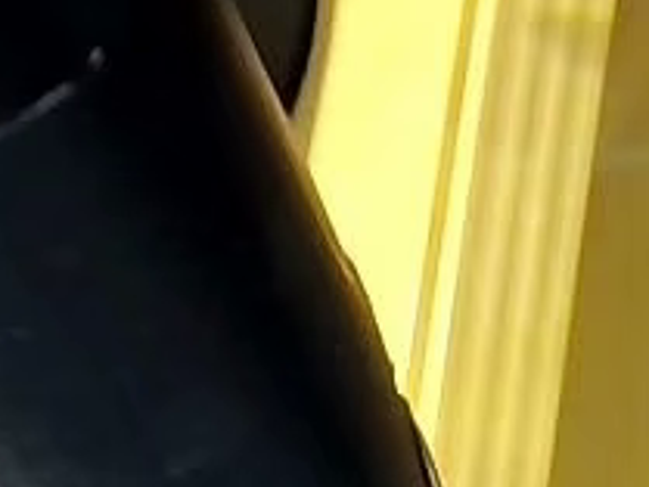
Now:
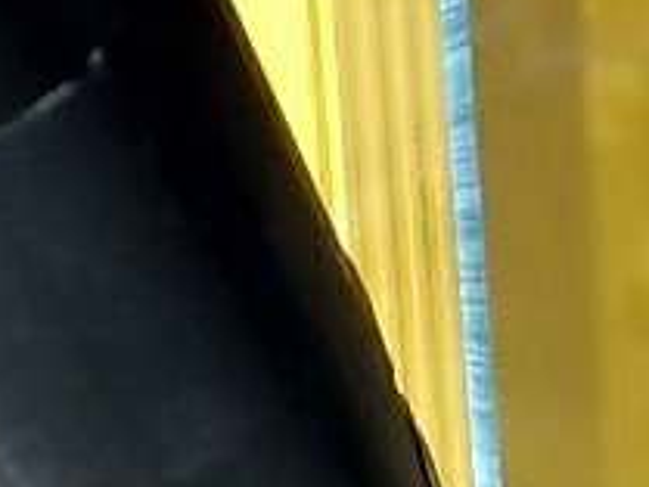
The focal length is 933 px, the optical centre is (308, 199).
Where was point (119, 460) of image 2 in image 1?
on the gripper
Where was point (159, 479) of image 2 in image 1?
on the gripper
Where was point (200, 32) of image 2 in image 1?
on the gripper
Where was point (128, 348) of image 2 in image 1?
on the gripper
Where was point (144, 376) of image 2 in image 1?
on the gripper
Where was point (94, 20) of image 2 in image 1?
on the gripper
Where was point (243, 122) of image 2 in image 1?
on the gripper
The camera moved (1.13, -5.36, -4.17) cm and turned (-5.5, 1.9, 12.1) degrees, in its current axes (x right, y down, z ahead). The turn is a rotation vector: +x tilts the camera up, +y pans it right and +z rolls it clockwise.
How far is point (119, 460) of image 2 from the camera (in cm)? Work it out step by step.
Same point in image 1: it moves with the camera, so can't triangulate
Estimated depth ≈ 6.8 cm
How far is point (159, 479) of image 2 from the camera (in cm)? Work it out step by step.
Same point in image 1: it moves with the camera, so can't triangulate
Estimated depth ≈ 6.9 cm
